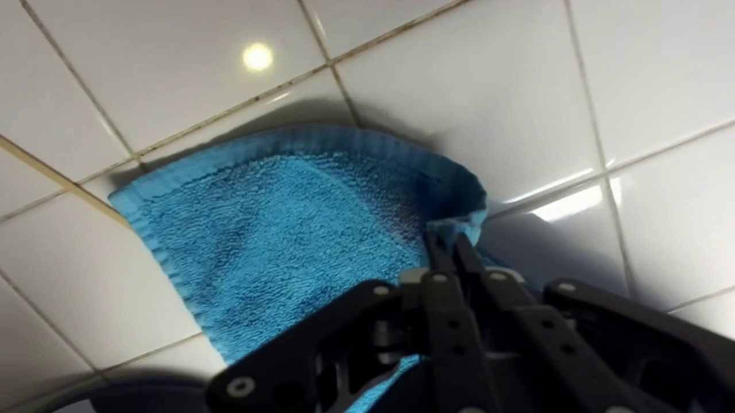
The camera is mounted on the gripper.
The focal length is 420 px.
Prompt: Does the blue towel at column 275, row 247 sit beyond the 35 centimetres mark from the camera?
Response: no

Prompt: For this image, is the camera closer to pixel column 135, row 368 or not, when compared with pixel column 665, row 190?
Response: no

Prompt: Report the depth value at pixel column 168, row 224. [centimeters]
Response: approx. 22.2 centimetres

